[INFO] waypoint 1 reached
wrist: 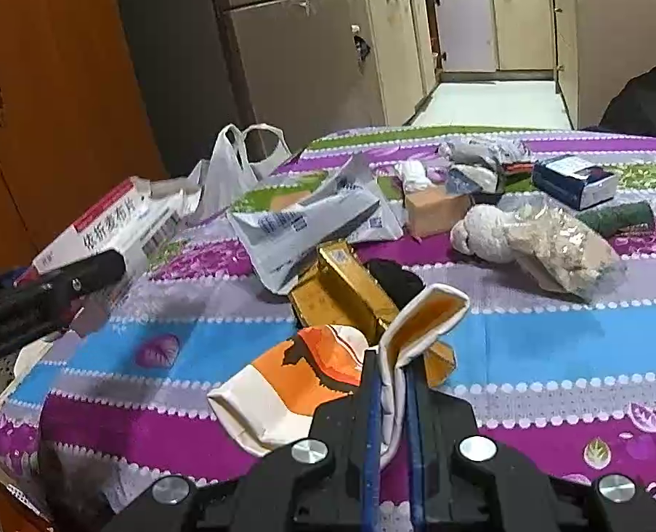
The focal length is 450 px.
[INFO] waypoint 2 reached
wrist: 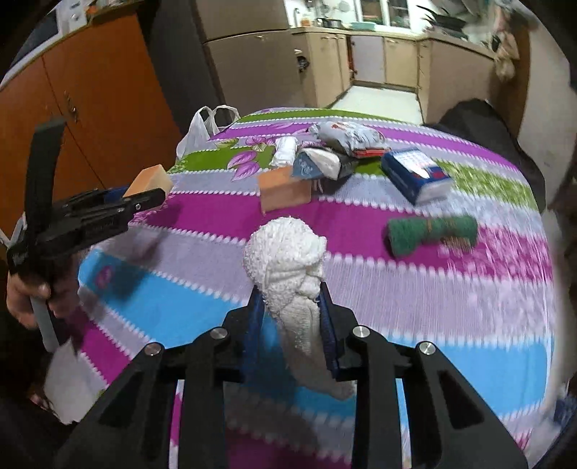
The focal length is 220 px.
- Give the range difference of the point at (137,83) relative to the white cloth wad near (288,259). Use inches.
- roughly 18.0 inches
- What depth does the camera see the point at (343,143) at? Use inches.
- roughly 9.0 inches
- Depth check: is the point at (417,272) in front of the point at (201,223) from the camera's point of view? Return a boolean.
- true
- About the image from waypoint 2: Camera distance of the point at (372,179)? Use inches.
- roughly 9.1 inches
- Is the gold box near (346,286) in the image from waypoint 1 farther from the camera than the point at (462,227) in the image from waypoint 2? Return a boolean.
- true
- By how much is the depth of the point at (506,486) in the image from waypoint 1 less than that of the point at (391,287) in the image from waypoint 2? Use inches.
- 3.3 inches
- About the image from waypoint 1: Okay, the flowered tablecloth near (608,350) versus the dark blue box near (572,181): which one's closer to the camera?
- the flowered tablecloth
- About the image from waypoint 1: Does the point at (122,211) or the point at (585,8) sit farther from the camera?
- the point at (585,8)
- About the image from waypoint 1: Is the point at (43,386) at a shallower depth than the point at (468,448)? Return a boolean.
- false
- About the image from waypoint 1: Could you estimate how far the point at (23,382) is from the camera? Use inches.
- roughly 13.1 inches
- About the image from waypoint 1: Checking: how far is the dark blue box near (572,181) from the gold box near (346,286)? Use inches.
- roughly 9.5 inches
